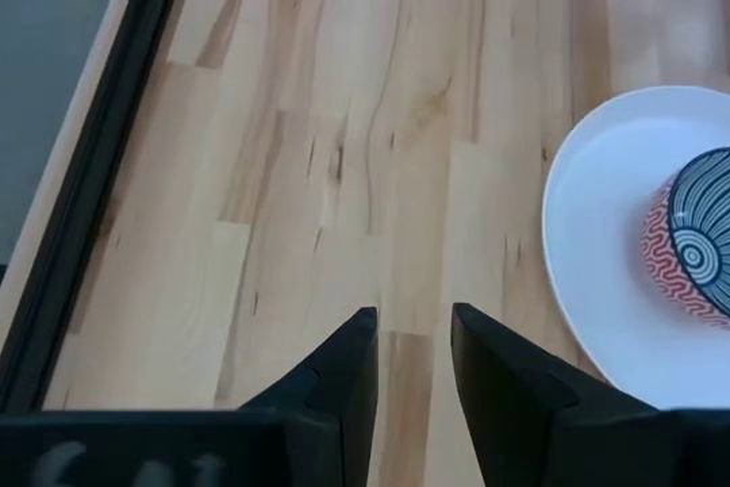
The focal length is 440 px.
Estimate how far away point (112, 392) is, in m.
0.25
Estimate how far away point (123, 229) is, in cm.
28.1
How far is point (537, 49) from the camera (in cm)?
36.6
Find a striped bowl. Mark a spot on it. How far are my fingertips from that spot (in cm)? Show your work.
Where the fingertips would meet: at (412, 325), depth ≈ 11.0 cm
Striped bowl: at (721, 238), depth ≈ 31.7 cm
Ahead = object depth - fingertip depth = 31.7 - 11.0 = 20.7 cm
Right of the fingertips ≈ 24.5 cm
Down from the fingertips ≈ -2.7 cm
Total distance = √(ahead² + right² + down²) = √(20.7² + 24.5² + (-2.7)²) = 32.2 cm
